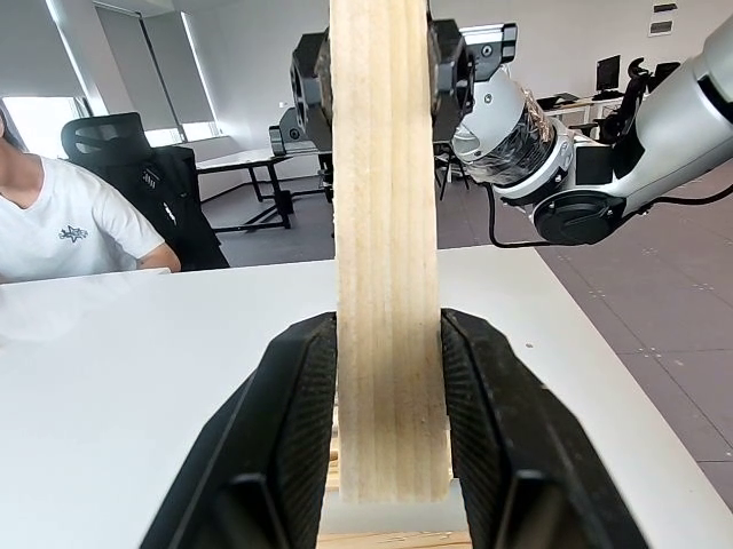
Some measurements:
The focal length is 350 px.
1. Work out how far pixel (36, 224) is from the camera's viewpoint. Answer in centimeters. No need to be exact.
87cm, roughly.
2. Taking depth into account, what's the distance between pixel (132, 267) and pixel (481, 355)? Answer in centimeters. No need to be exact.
Approximately 120cm.
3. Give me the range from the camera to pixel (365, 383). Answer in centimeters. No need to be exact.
Maybe 9cm.
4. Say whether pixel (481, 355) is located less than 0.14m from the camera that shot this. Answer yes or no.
yes
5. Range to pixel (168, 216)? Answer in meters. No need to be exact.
About 1.19m from the camera.
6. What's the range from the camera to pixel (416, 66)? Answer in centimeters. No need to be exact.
I'd estimate 10cm.
